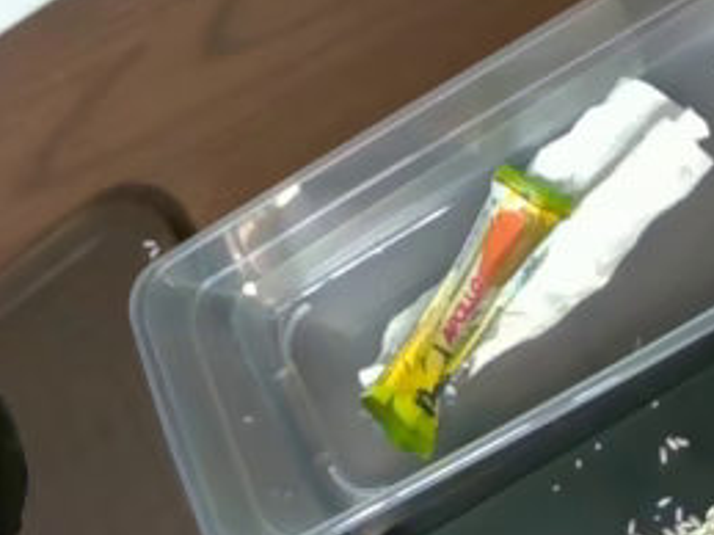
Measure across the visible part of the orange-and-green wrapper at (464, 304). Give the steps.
Real size: about 13.6 cm
Edge pixels: (389, 438), (536, 179)
Apparent size = sqrt((536 - 389)^2 + (438 - 179)^2) = 298 px
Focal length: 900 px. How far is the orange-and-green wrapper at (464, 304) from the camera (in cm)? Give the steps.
Distance = focal length * real size / apparent size = 900 * 13.6 / 298 = 41.1 cm
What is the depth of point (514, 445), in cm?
40.7
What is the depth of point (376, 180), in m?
0.417
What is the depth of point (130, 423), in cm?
46.9
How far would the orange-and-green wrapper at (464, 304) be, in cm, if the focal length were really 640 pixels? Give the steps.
Distance = focal length * real size / apparent size = 640 * 13.6 / 298 = 29.2 cm
